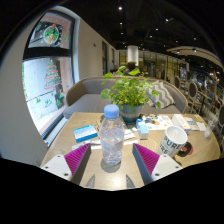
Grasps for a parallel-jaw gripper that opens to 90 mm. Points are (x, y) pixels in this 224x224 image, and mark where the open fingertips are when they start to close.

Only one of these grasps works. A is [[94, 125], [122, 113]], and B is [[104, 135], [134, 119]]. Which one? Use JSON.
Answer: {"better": "A", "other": "misses"}

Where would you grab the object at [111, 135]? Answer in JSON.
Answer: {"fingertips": [[98, 122], [125, 122]]}

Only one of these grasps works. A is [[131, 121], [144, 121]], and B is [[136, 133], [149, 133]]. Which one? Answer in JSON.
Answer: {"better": "B", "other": "misses"}

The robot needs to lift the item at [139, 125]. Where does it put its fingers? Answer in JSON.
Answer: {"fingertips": [[134, 131], [149, 132]]}

